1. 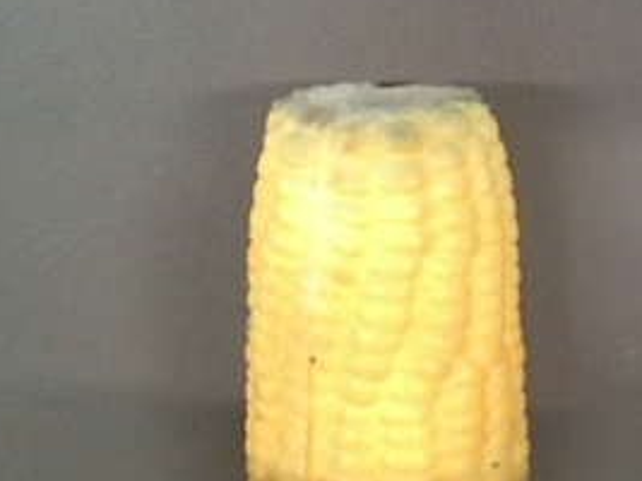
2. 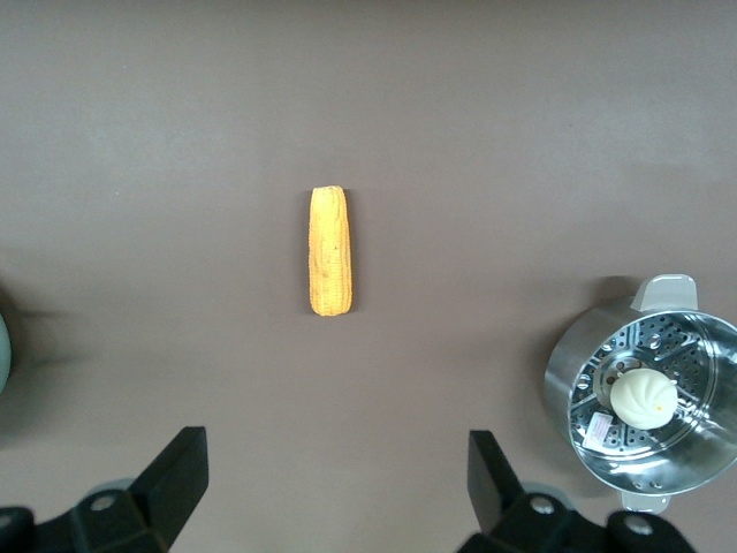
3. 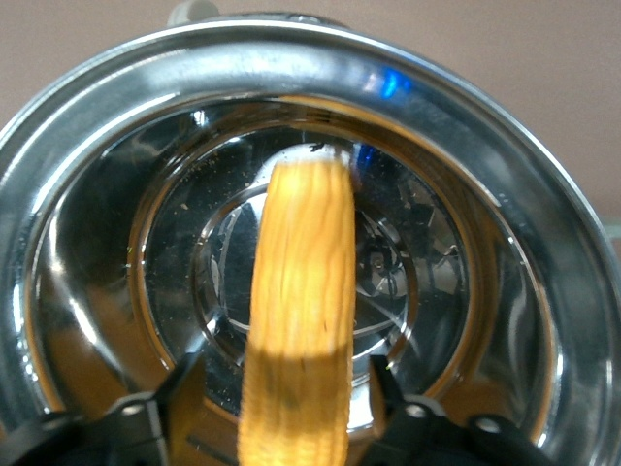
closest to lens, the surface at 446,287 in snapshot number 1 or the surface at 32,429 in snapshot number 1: The surface at 446,287 in snapshot number 1.
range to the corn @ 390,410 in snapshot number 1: 137 millimeters.
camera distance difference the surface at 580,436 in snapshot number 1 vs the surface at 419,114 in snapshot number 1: 49 millimeters.
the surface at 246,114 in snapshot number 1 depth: 170 millimeters.
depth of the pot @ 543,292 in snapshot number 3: 124 millimeters.
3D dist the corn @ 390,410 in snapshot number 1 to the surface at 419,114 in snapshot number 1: 43 millimeters.
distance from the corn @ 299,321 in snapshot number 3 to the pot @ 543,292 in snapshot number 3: 88 millimeters.
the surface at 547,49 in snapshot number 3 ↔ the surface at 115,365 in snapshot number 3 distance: 286 millimeters.
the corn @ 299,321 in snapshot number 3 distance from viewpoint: 150 millimeters.
